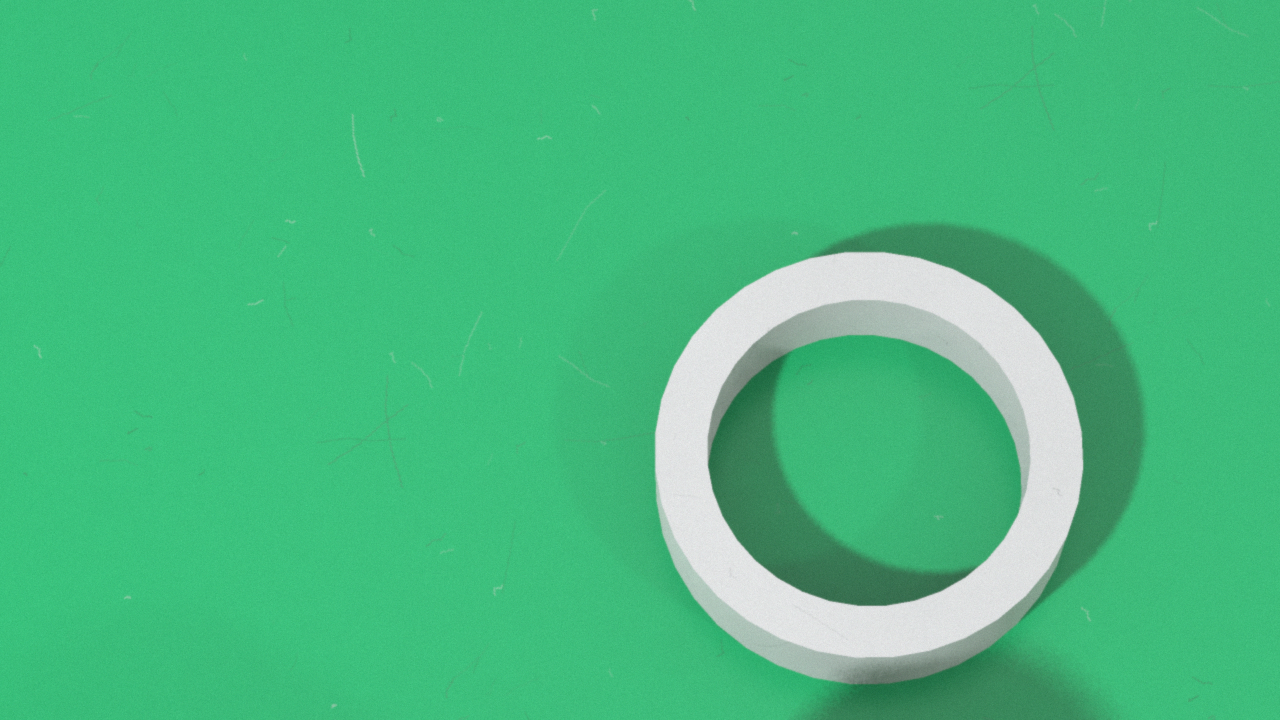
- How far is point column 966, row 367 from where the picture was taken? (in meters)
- roughly 0.848 m
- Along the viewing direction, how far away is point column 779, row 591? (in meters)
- roughly 0.808 m
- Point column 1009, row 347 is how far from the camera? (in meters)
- roughly 0.828 m
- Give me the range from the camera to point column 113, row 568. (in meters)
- roughly 0.837 m
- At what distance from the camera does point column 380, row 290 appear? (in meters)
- roughly 0.861 m
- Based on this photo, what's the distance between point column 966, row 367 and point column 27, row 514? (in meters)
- roughly 0.230 m
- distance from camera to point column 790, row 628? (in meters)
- roughly 0.805 m
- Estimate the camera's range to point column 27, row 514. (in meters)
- roughly 0.842 m
